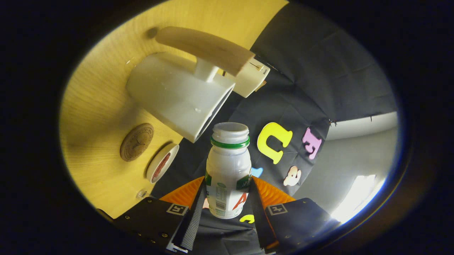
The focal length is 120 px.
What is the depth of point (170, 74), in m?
0.087
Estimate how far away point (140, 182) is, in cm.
29.8
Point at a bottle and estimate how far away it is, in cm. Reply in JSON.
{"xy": [228, 166], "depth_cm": 10.5}
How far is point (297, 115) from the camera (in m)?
1.048
